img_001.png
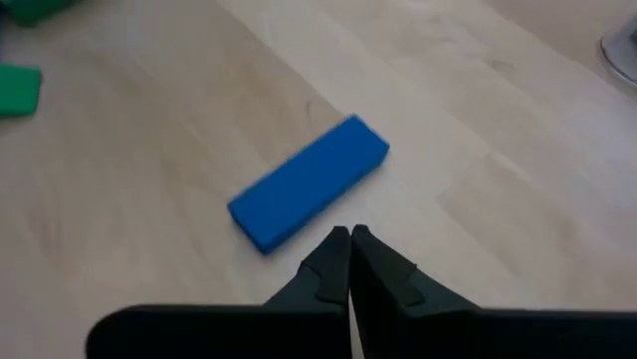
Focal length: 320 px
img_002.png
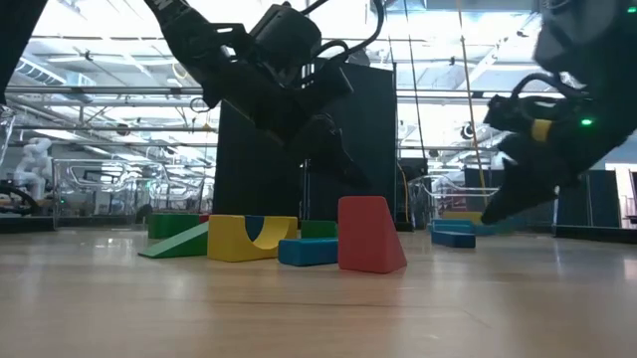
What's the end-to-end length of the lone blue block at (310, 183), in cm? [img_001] 7.2 centimeters
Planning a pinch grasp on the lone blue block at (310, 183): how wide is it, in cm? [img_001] 2.6 centimeters
